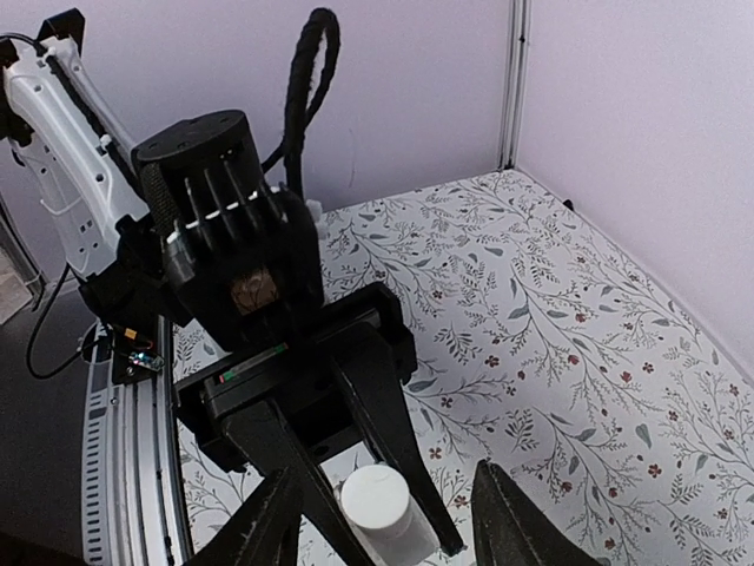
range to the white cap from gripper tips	1.4 centimetres
